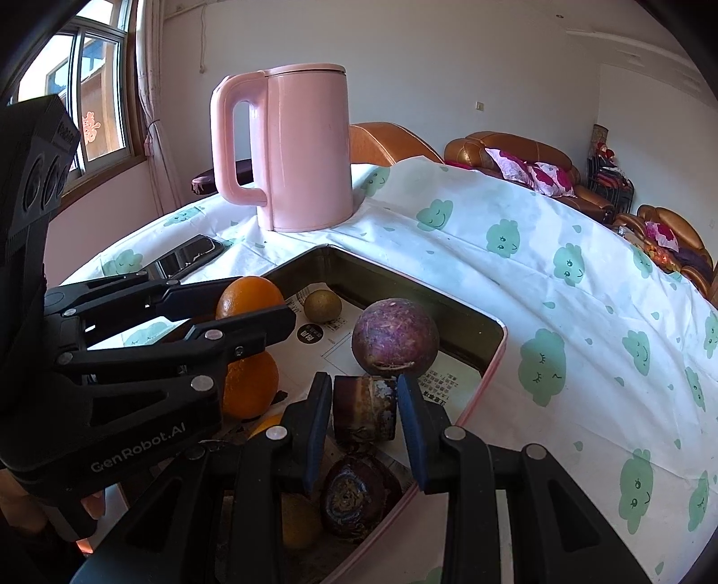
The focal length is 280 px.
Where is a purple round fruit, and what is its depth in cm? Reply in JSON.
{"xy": [395, 337], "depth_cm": 13.8}
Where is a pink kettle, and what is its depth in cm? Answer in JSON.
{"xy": [297, 104], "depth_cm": 23.7}
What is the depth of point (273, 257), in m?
0.278
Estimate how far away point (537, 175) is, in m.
1.955
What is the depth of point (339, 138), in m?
0.287
